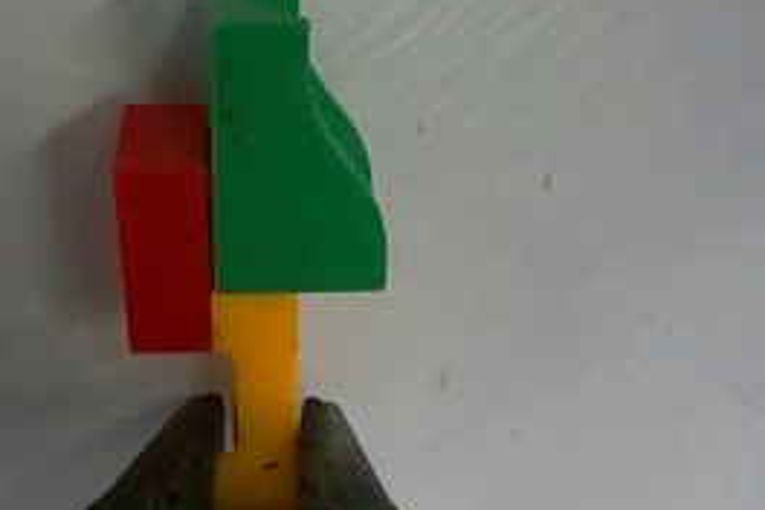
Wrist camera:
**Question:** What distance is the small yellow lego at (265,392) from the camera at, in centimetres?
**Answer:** About 13.2 centimetres

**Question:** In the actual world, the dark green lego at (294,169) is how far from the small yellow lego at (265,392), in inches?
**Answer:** About 1.2 inches

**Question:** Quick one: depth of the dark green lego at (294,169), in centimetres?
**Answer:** About 11.6 centimetres

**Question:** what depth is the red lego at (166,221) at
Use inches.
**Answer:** About 4.7 inches

